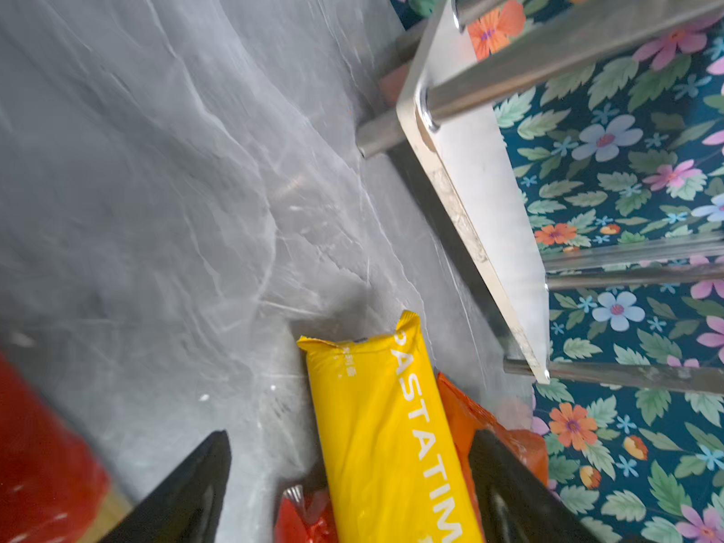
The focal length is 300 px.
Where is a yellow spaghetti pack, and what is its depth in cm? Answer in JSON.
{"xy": [393, 472], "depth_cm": 16.6}
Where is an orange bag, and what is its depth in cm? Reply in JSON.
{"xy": [469, 419], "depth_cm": 30.7}
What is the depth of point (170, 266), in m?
0.144
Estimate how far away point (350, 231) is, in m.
0.250
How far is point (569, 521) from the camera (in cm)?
6.5
